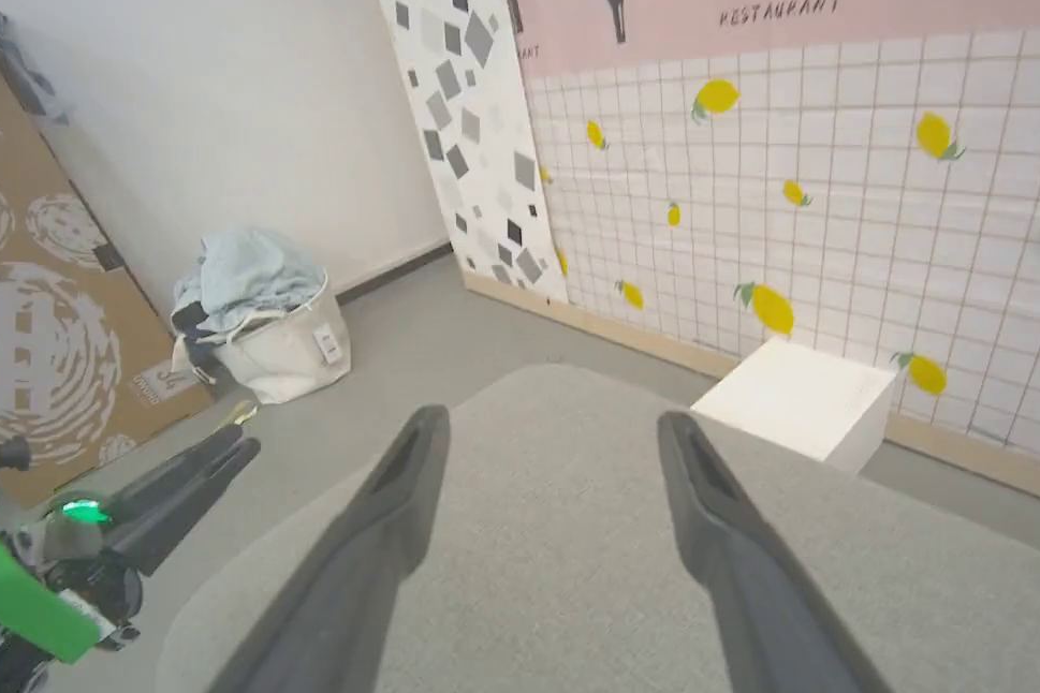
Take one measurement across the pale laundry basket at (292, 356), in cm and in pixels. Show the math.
Actual span ≈ 23.2 cm
Opposite edges: (269, 310), (309, 391)
Span in the image = √((309 - 269)² + (391 - 310)²) = 90 px
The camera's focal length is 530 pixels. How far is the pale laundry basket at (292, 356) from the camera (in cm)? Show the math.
Distance = focal length × actual span / span in the image = 530 × 23.2 / 90 = 136.6 cm
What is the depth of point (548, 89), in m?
1.03
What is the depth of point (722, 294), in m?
0.96
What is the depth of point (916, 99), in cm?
60.1
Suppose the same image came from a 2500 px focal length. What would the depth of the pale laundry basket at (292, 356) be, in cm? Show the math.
Distance = focal length × actual span / span in the image = 2500 × 23.2 / 90 = 644.4 cm
